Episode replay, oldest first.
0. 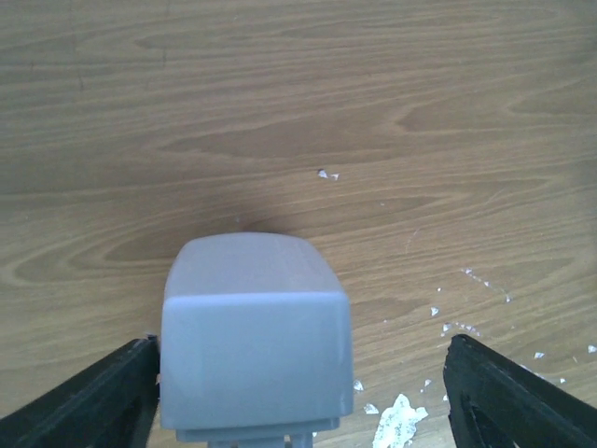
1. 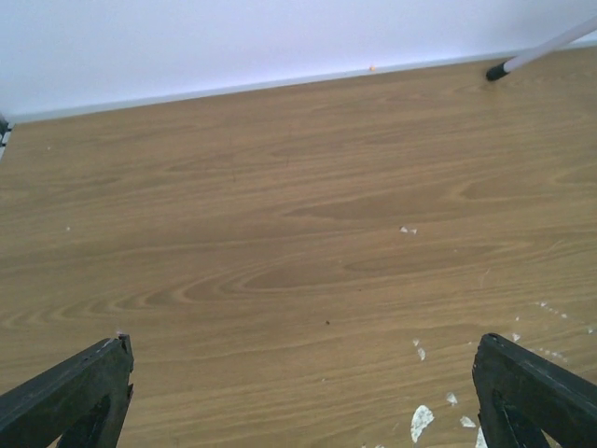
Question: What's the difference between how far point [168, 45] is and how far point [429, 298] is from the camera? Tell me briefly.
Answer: Around 13 centimeters, I think.

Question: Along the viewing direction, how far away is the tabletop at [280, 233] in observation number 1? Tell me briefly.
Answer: It's about 38 centimeters away.

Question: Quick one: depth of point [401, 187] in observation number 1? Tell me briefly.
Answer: Close to 41 centimeters.

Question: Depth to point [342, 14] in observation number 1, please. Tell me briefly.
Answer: 47 centimeters or so.

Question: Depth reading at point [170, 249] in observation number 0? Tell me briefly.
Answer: I'd estimate 26 centimeters.

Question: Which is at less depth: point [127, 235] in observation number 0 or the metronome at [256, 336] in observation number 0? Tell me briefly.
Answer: That would be the metronome at [256, 336] in observation number 0.

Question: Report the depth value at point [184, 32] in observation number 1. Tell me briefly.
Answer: Looks like 45 centimeters.

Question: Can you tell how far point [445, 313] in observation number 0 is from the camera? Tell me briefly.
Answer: 28 centimeters.

